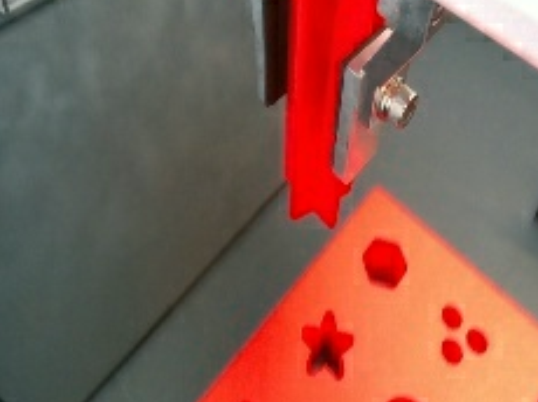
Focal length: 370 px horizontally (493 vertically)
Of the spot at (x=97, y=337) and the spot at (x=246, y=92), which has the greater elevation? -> the spot at (x=246, y=92)
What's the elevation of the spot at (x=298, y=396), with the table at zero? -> 0.050 meters
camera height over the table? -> 0.309 meters
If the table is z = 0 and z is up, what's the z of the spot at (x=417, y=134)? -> 0.000 meters
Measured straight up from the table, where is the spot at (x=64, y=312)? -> 0.047 meters
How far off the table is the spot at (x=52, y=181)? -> 0.098 meters
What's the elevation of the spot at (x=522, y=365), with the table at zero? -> 0.052 meters
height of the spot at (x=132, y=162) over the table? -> 0.080 meters
